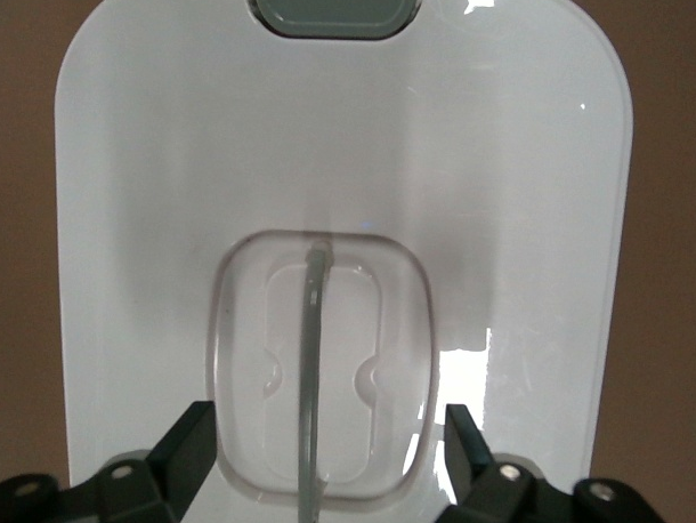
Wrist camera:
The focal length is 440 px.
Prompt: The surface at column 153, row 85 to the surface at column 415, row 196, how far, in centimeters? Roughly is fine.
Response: 11 centimeters

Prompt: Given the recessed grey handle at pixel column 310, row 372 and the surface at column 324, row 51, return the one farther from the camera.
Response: the recessed grey handle at pixel column 310, row 372

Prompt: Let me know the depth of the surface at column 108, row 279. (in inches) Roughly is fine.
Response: 7 inches

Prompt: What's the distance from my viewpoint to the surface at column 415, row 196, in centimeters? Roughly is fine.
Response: 17 centimeters

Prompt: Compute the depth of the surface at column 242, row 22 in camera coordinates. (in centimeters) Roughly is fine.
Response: 16 centimeters

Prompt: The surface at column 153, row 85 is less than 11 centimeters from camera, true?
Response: nope

